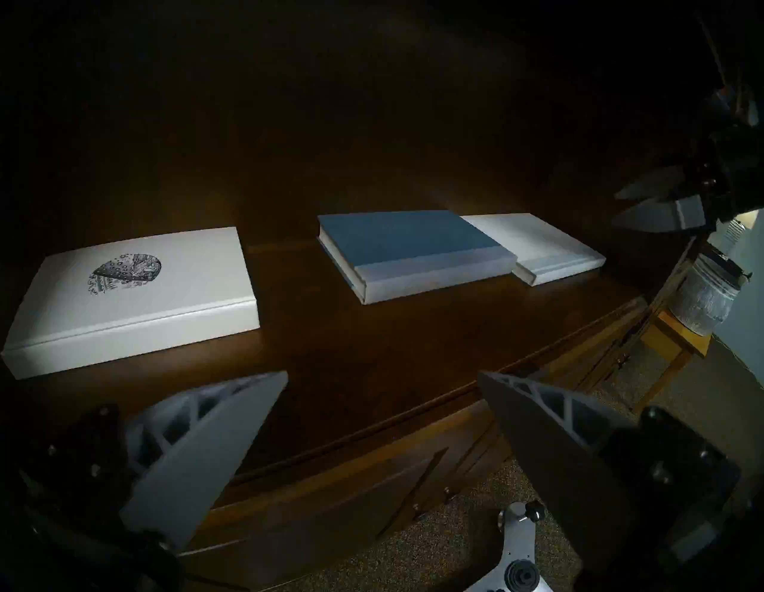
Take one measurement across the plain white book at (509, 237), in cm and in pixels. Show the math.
Real size ≈ 20.5 cm
Edge pixels: (471, 215), (574, 274)
Apparent size = √((574 − 471)² + (274 − 215)²) = 119 px
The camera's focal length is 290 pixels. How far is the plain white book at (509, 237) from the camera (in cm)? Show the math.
Distance from the camera = focal length × real size / apparent size = 290 × 20.5 / 119 = 50.0 cm
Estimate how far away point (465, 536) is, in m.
0.750
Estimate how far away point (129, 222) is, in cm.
28.3
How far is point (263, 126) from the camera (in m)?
0.296
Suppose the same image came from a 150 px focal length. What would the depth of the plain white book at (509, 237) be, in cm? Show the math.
Distance from the camera = focal length × real size / apparent size = 150 × 20.5 / 119 = 25.8 cm
